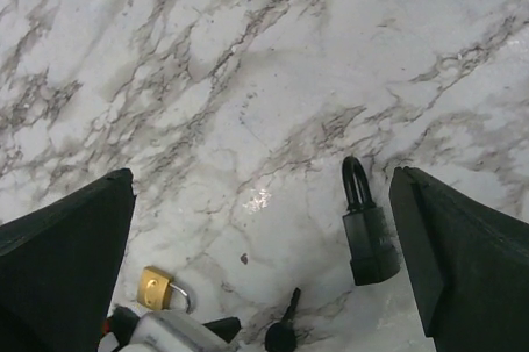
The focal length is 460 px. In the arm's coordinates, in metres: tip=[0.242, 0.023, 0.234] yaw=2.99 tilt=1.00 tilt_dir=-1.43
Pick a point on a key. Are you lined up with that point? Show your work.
Key: at (280, 342)
Spot straight below the gripper: (398, 161)
Error right in the image ≈ -0.102 m
Error up in the image ≈ -0.151 m
Image right, in the arm's axes = (cos(yaw), sin(yaw)) = (cos(2.99), sin(2.99)) = (-0.989, 0.151)
Image up, in the arm's axes = (-sin(yaw), cos(yaw)) = (-0.151, -0.989)
Move = error right × image right + error up × image up = -0.102 × (-0.989, 0.151) + (-0.151) × (-0.151, -0.989) = (0.124, 0.134) m
Target = tip + move = (0.242, 0.023) + (0.124, 0.134) = (0.366, 0.157) m
Distance to move = √(0.124² + 0.134²) = 0.183 m
Lined up (within 0.02 m)? 0.183 ≥ 0.02, so no
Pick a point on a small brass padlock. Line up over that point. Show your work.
Small brass padlock: at (156, 287)
Spot straight below the gripper: (398, 161)
Error right in the image ≈ -0.228 m
Error up in the image ≈ -0.117 m
Image right, in the arm's axes = (cos(yaw), sin(yaw)) = (cos(2.99), sin(2.99)) = (-0.989, 0.151)
Image up, in the arm's axes = (-sin(yaw), cos(yaw)) = (-0.151, -0.989)
Move = error right × image right + error up × image up = -0.228 × (-0.989, 0.151) + (-0.117) × (-0.151, -0.989) = (0.243, 0.081) m
Target = tip + move = (0.242, 0.023) + (0.243, 0.081) = (0.485, 0.104) m
Distance to move = √(0.243² + 0.081²) = 0.256 m
Lined up before the move (within 0.02 m)? 0.256 ≥ 0.02, so no
